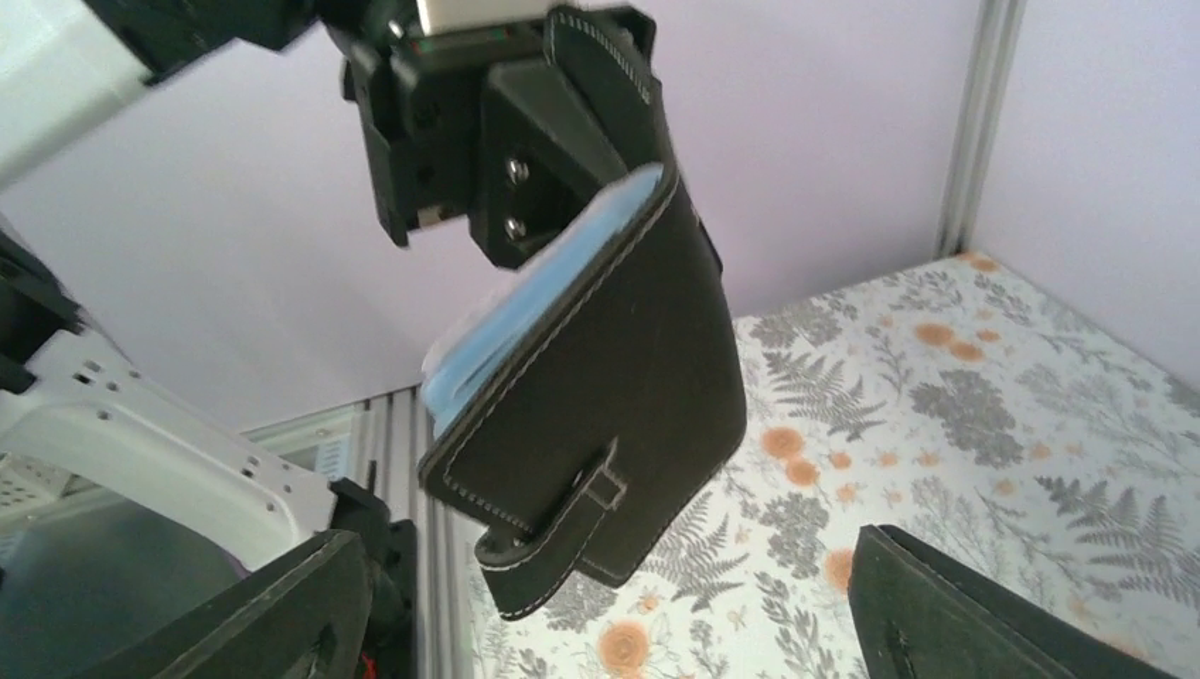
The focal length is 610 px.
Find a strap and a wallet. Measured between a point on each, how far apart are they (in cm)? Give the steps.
Strap: pixel (527, 566), depth ~ 12.7 cm
Wallet: pixel (585, 396), depth ~ 11.3 cm
Difference in the image plane ~ 3.9 cm
Depth difference = 12.7 - 11.3 = 1.4 cm
Straight-line distance = sqrt(difference in the image plane**2 + depth difference**2) = sqrt(3.9**2 + 1.4**2) = 4.1 cm
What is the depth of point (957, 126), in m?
0.72
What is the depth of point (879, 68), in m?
0.66
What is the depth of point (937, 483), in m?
0.54
